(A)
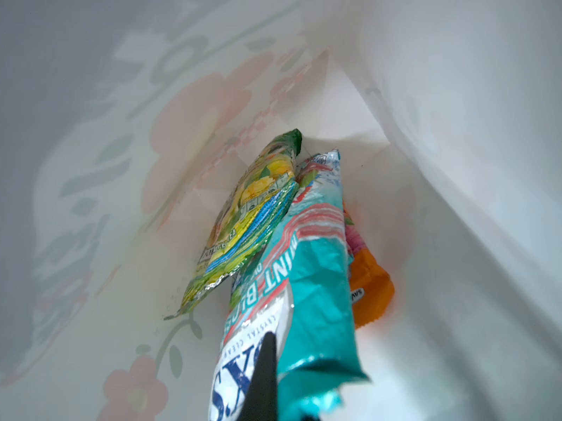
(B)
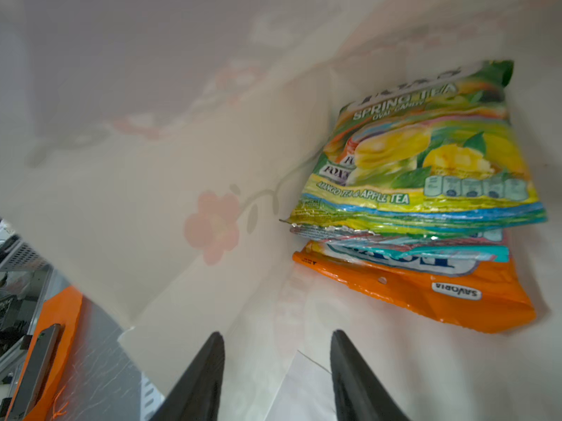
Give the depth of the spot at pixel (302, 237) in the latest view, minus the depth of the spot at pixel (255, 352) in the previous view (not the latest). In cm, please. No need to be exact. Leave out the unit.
11
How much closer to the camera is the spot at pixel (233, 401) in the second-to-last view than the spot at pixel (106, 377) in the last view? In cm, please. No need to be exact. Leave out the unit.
27
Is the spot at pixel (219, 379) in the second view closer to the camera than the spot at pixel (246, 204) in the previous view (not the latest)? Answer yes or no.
Yes
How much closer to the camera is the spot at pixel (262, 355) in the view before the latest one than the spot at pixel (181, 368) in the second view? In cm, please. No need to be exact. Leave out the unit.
5
